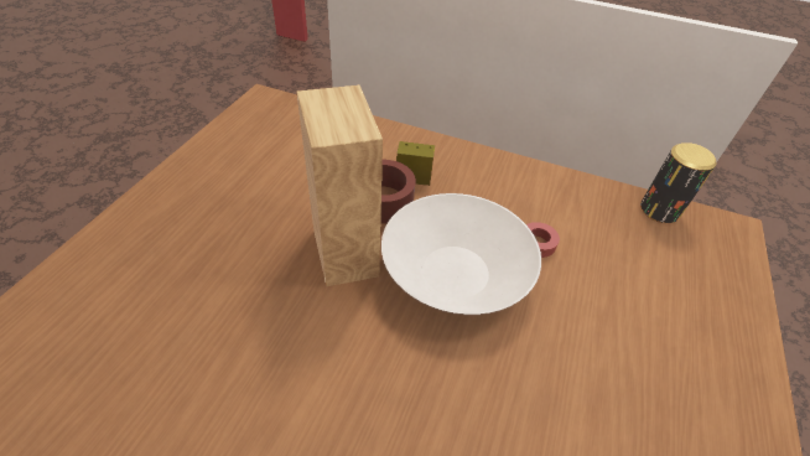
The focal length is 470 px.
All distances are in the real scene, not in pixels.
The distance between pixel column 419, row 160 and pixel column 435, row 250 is 16.8 cm.
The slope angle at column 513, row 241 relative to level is 42 deg.
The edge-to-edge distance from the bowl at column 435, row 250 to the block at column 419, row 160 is 8.5 cm.
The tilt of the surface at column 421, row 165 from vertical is 0 deg.
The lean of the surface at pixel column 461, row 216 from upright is 49 deg.
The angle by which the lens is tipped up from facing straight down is 44 deg.
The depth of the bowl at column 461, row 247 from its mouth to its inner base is 5.3 cm.
